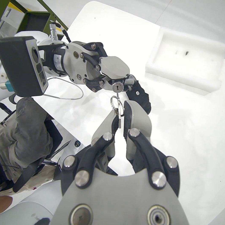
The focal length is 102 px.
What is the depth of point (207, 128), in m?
0.35
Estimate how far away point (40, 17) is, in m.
0.78
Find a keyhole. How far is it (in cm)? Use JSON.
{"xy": [117, 87], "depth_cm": 18.1}
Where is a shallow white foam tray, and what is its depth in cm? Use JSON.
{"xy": [183, 63], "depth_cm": 36.7}
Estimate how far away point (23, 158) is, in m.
0.45
